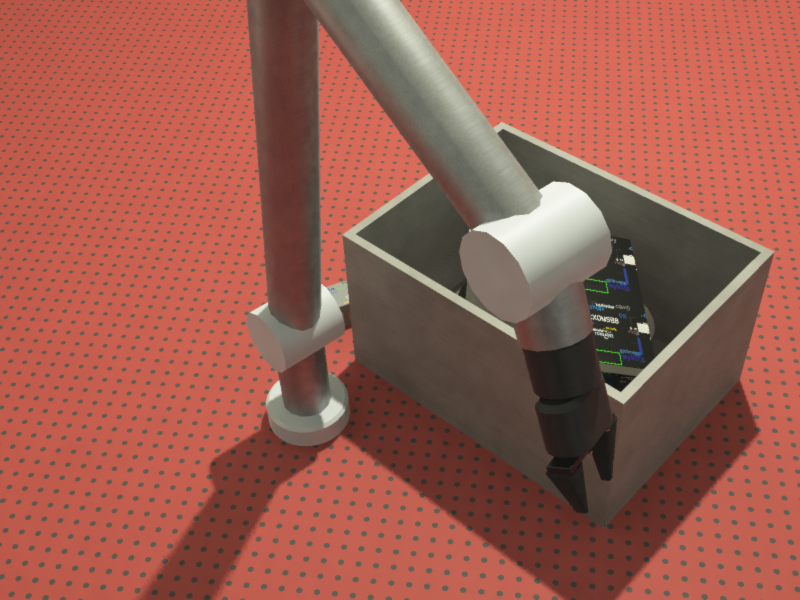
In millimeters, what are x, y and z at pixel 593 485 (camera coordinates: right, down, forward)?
(215, 206, 1200)

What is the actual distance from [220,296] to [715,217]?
742 mm

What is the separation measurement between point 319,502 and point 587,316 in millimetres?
557

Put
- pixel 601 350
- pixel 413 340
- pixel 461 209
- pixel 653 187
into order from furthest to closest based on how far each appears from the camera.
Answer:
pixel 653 187, pixel 413 340, pixel 601 350, pixel 461 209

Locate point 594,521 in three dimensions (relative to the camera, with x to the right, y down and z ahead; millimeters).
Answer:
(224, 255, 1239)

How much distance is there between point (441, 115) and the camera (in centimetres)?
80.0

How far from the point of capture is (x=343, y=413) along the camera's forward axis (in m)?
1.332

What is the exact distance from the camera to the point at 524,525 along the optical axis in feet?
4.071

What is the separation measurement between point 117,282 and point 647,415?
0.803m

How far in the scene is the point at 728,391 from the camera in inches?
53.95

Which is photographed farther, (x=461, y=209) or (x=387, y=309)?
(x=387, y=309)

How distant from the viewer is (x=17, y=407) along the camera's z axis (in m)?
1.400

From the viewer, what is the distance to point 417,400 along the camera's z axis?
137.7 cm

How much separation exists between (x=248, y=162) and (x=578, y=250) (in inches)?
41.47

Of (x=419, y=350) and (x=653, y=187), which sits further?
(x=653, y=187)

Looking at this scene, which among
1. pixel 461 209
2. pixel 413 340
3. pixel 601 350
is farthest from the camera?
pixel 413 340

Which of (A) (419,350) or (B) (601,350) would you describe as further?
(A) (419,350)

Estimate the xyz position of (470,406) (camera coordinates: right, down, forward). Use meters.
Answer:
(0.085, 0.128, 1.293)

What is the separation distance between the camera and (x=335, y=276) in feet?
5.102

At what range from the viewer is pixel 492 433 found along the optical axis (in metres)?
1.291

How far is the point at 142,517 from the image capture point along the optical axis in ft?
4.166

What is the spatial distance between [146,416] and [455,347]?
0.423 metres

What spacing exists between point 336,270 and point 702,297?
52.1 centimetres
